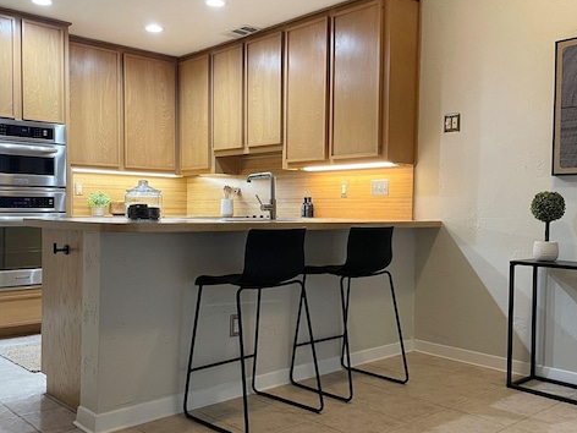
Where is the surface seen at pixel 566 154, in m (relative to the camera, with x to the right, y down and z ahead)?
(1.58, -0.35, 3.30)

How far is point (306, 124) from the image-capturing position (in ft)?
14.6

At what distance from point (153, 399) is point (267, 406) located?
0.57m

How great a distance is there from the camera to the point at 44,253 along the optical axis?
3079 mm

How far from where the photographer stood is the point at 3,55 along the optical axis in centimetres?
439

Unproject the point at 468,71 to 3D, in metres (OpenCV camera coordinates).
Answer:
(1.19, -0.95, 3.84)

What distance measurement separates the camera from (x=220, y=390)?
2.97m

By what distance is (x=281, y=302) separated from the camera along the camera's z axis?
3.27 m

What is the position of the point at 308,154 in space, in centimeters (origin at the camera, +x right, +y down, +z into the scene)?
(15, -47, 444)

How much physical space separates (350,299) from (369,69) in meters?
1.58

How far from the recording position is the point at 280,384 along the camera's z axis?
10.7ft

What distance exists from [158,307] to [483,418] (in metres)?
1.66

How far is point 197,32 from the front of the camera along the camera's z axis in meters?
4.92

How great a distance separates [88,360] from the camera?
2.61 meters

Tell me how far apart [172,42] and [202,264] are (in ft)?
9.82

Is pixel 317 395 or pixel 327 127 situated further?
pixel 327 127

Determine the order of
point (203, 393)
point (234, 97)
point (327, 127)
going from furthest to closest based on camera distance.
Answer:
point (234, 97)
point (327, 127)
point (203, 393)

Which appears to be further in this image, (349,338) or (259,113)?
(259,113)

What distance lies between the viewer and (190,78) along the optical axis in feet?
18.5

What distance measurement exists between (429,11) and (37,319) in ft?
12.4

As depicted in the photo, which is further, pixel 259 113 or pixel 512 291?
pixel 259 113

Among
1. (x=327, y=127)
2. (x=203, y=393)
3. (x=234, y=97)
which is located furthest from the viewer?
(x=234, y=97)

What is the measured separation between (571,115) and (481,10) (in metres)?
0.98
